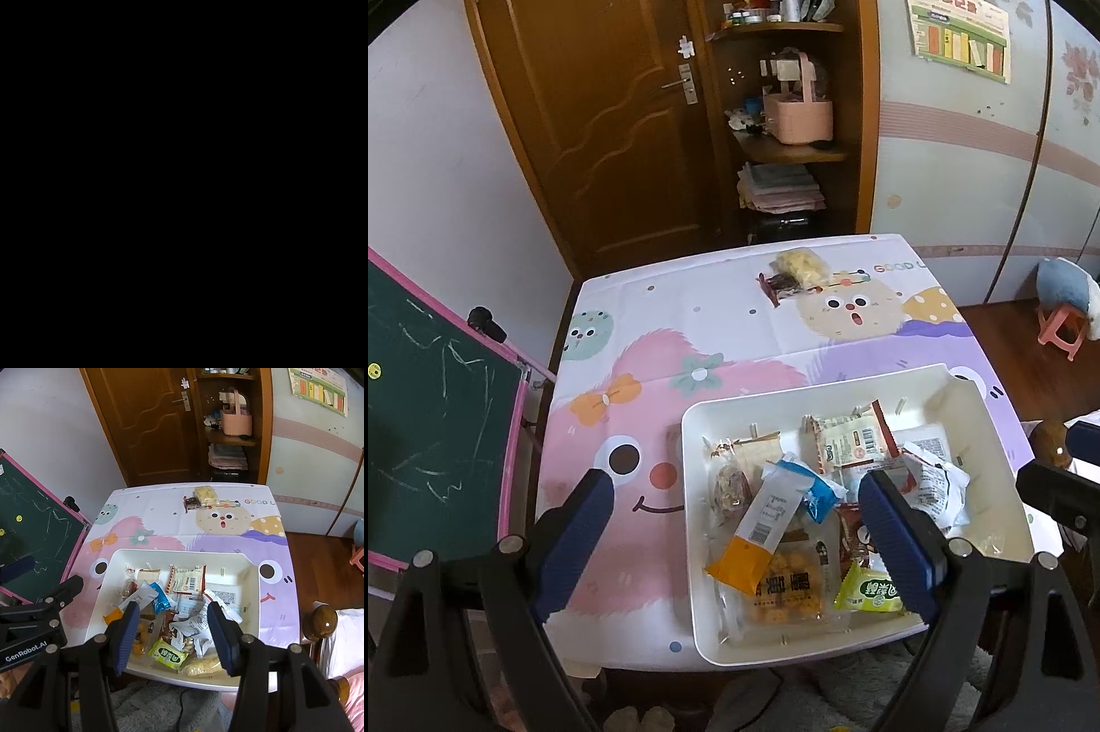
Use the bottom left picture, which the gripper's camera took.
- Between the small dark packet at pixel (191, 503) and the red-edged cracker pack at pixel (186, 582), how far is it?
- Approx. 28.6 centimeters
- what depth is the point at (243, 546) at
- Approx. 43.9 centimeters
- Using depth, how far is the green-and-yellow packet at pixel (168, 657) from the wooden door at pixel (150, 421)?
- Approx. 164.9 centimeters
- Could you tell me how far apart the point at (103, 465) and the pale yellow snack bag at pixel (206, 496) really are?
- Approx. 127.9 centimeters
